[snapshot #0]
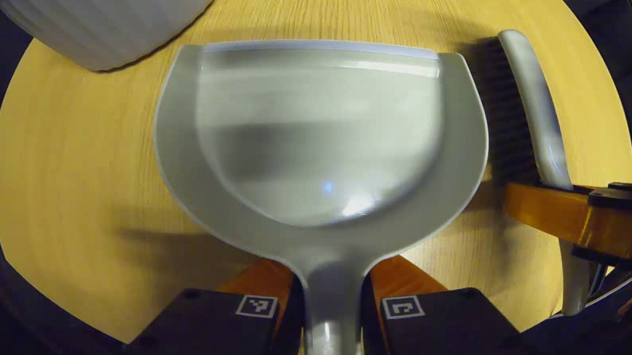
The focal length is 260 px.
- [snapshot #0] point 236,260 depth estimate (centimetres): 14.2
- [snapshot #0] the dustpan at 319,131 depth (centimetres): 13.7
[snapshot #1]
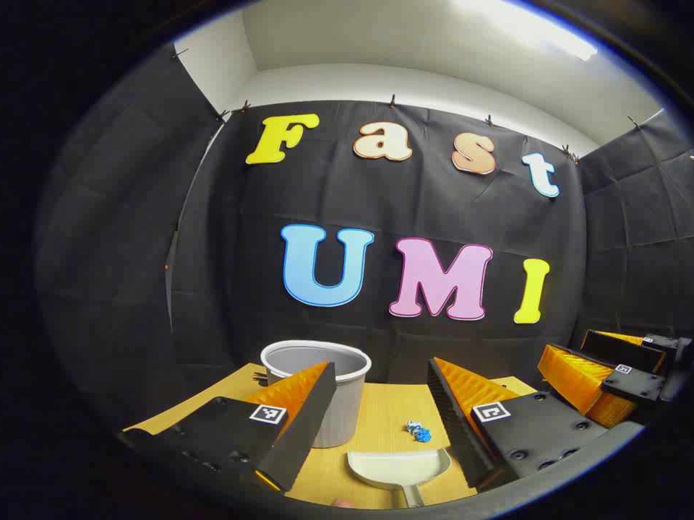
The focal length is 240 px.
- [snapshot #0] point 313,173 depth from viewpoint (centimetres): 13.8
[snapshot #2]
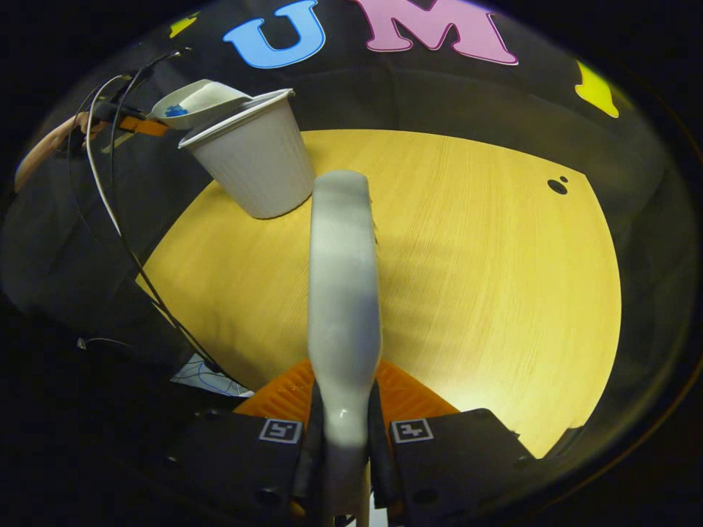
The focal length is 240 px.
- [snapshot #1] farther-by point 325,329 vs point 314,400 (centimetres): 65.0
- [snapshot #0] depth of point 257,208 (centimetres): 13.7
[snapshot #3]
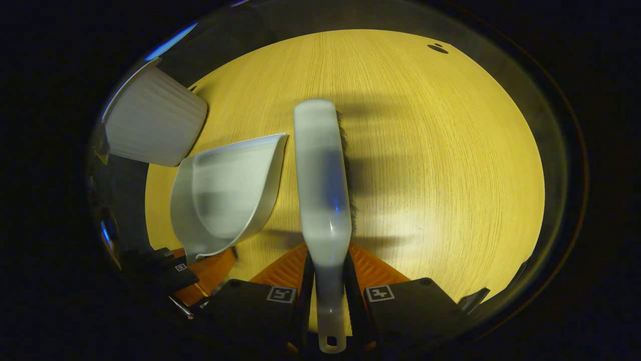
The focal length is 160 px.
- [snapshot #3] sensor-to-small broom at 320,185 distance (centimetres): 11.4
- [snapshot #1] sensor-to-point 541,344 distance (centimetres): 61.4
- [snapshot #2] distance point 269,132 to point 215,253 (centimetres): 31.3
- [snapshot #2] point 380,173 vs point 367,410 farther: point 380,173
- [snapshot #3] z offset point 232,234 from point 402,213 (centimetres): 3.8
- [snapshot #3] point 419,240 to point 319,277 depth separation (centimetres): 2.9
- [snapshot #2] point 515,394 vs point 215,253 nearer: point 515,394
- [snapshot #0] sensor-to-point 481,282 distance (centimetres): 14.3
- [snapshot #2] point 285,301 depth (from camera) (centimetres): 35.7
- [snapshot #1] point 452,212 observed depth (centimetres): 72.4
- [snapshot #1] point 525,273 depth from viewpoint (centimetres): 66.5
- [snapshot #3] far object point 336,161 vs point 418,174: point 418,174
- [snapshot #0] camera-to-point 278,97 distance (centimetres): 13.4
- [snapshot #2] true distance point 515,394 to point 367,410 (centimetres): 27.3
